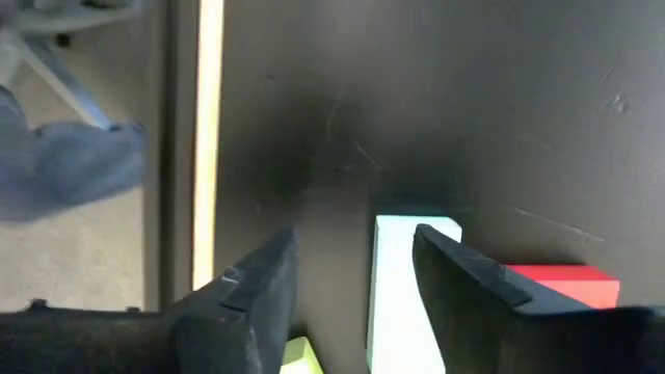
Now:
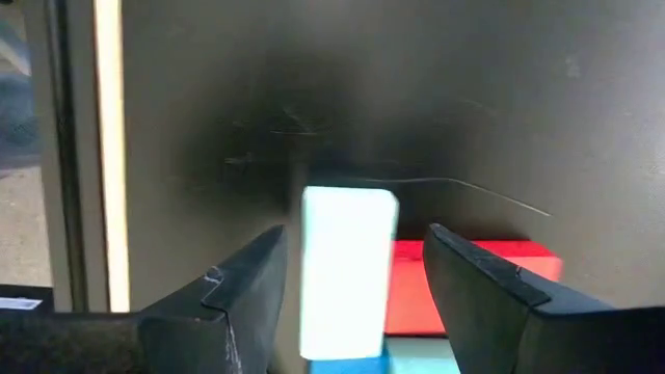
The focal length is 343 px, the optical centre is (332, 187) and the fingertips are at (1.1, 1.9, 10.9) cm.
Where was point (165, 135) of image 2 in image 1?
[252, 171]
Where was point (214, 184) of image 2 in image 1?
[294, 212]
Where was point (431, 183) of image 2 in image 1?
[487, 210]
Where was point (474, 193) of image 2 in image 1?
[526, 219]
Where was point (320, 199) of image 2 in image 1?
[389, 225]
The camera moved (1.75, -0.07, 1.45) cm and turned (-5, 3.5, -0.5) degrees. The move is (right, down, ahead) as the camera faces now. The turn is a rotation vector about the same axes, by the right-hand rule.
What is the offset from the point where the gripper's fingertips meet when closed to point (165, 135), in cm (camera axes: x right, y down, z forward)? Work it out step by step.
Match in image 1: (252, 171)
Lens distortion: small
With the camera's turn undone = (252, 171) rotated by (5, -3.5, 0.5) degrees = (229, 139)
Parallax in x = 229 - 165 = 64 px
Pixels from centre = 229 - 332 = -103 px
Depth = (focal length * move right - pixels from centre * move ahead) / parallax = (343 * 1.75 - (-103) * 1.45) / 64 = (600.25 - (-149.35)) / 64 = 749.6 / 64 = 11.7 cm
Right of the camera = (x - centre x) * depth / focal length = (165 - 332) * 11.7 / 343 = -5.7 cm
Down from the camera = (y - centre y) * depth / focal length = (135 - 187) * 11.7 / 343 = -1.8 cm
From the fingertips = (right, down, depth) - fingertips = (-5.7, -1.8, 11.7) - (1.1, 1.9, 10.9) = (-6.8, -3.7, 0.8) cm
If I closed now, would that point be between the fingertips? no
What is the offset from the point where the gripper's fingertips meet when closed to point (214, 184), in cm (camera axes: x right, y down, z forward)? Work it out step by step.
Match in image 1: (294, 212)
Lens distortion: small
With the camera's turn undone = (294, 212) rotated by (5, -3.5, 0.5) degrees = (273, 182)
Parallax in x = 273 - 214 = 59 px
Pixels from centre = 273 - 332 = -59 px
Depth = (focal length * move right - pixels from centre * move ahead) / parallax = (343 * 1.75 - (-59) * 1.45) / 59 = (600.25 - (-85.55)) / 59 = 685.8 / 59 = 11.6 cm
Right of the camera = (x - centre x) * depth / focal length = (214 - 332) * 11.6 / 343 = -4.0 cm
Down from the camera = (y - centre y) * depth / focal length = (184 - 187) * 11.6 / 343 = -0.1 cm
From the fingertips = (right, down, depth) - fingertips = (-4.0, -0.1, 11.6) - (1.1, 1.9, 10.9) = (-5.1, -2.0, 0.7) cm
If I closed now, would that point be between the fingertips? no
